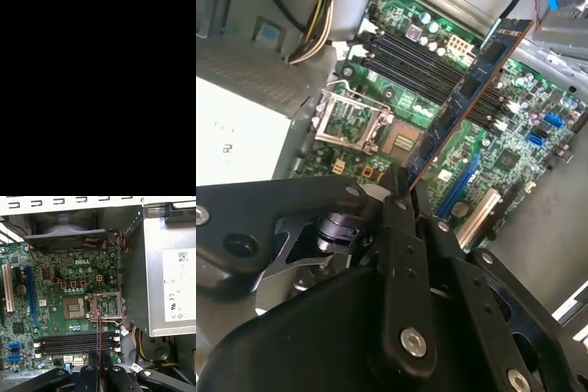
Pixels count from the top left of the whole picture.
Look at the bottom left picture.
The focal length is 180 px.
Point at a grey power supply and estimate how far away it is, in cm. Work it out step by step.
Pixel: (177, 273)
Edge pixels: (172, 335), (173, 222)
Size in the image = √((173 − 172)² + (335 − 222)²) = 113 px
Physical size ≈ 12.2 cm
Depth = focal length × physical size / size in the image = 180 × 12.2 / 113 = 19.4 cm
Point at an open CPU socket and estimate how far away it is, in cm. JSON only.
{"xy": [74, 307], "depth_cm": 34.3}
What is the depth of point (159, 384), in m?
0.097
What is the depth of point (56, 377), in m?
0.105
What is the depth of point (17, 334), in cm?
35.1
